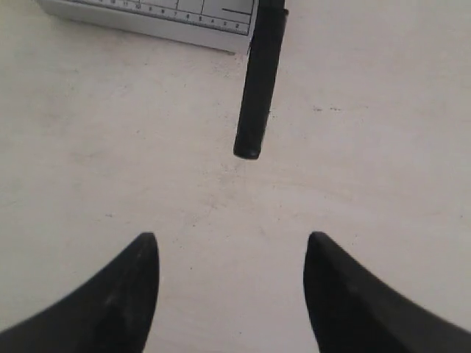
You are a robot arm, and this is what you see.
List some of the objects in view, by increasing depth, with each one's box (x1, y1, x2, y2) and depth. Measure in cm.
- black handle: [233, 1, 288, 160]; 24.5 cm
- white measuring scale: [38, 0, 258, 53]; 29.1 cm

